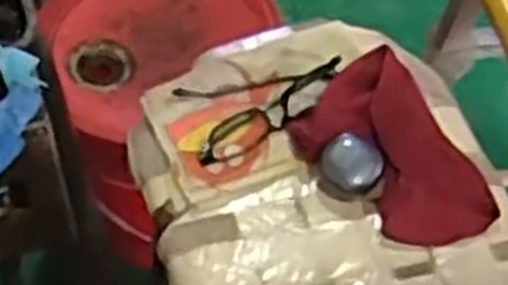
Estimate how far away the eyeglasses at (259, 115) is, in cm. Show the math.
Endpoints: (184, 151), (337, 56)
Real span ≈ 13.7 cm
Apparent span = √((337 - 184)² + (151 - 56)²) = 180 px
Focal length ≈ 1030 px
Depth = focal length · real span / apparent span = 1030 · 13.7 / 180 = 78.4 cm
